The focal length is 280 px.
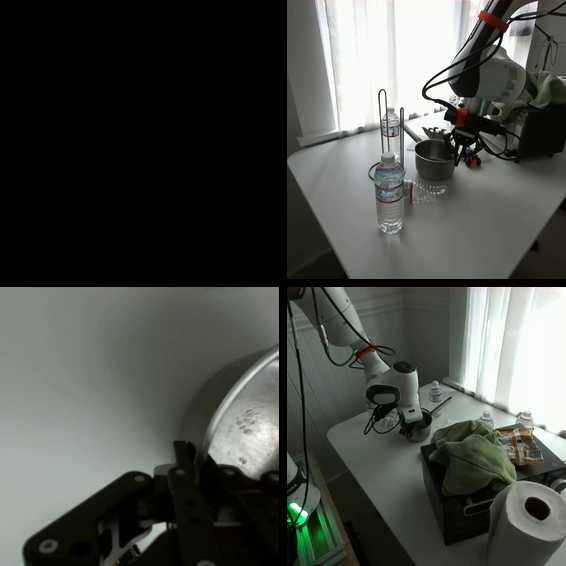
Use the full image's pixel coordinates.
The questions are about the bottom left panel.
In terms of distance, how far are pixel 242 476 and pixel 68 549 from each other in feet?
0.26

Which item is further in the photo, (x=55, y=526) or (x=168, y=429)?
(x=168, y=429)

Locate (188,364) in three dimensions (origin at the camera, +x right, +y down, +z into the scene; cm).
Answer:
(3.6, -4.6, 20.9)

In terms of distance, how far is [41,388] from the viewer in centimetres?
19.5

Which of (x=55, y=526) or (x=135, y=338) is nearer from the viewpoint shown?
(x=55, y=526)

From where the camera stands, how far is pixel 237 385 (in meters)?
0.13

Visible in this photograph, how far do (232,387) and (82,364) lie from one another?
10.9cm

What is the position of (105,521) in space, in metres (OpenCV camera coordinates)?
(-0.012, 0.032, 0.097)

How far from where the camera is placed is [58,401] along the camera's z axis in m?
0.20

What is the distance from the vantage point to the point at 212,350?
210 millimetres

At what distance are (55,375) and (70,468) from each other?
68 millimetres

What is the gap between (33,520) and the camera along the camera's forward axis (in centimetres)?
21.3

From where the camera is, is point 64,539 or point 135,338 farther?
point 135,338

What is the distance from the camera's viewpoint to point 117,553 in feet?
0.35

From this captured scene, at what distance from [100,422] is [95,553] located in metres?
0.13

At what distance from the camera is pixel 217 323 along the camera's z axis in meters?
0.21

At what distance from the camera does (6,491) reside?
205 millimetres
